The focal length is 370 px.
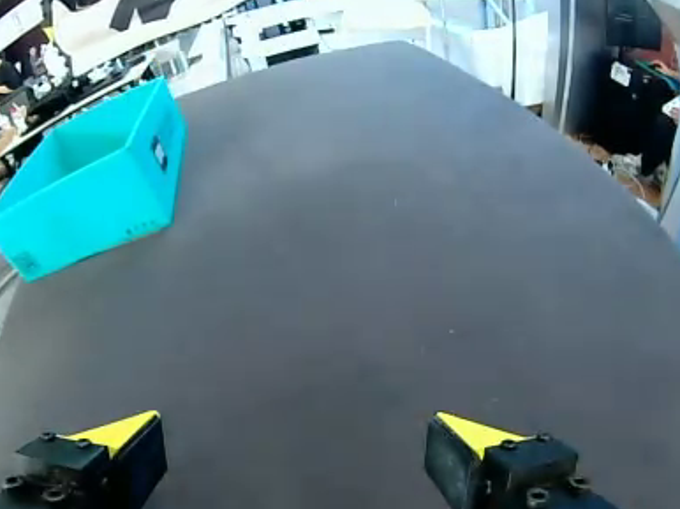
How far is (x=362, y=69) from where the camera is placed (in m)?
0.83

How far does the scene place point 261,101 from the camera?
2.544 feet

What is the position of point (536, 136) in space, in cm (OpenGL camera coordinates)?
(32.6, 19.6, -53.2)

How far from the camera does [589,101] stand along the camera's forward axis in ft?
5.38

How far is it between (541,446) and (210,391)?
0.30 metres

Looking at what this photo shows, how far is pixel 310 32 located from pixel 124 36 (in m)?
3.75

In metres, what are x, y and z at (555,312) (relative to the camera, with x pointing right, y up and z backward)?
(0.212, -0.052, -0.317)

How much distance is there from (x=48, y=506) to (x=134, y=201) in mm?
482

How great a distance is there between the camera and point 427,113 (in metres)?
0.62

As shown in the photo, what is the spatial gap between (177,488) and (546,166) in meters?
0.59

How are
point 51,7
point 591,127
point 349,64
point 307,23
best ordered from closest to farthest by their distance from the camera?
point 51,7
point 349,64
point 591,127
point 307,23

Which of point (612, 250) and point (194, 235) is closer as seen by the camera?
point (612, 250)

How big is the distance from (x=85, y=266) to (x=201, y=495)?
401 mm

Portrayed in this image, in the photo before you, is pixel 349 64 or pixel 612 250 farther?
pixel 349 64

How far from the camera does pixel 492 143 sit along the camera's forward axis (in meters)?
0.53

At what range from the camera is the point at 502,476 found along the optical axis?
0.06m

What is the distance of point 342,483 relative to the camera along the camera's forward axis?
0.24 m

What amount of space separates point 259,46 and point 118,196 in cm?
177.5

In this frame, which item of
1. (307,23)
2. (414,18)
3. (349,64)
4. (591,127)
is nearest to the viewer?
(349,64)

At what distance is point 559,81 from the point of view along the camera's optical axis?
1597 millimetres

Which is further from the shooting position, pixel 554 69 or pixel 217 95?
pixel 554 69

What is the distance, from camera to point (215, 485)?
0.25 metres

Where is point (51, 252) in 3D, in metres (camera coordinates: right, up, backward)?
(-0.442, 0.010, -0.452)
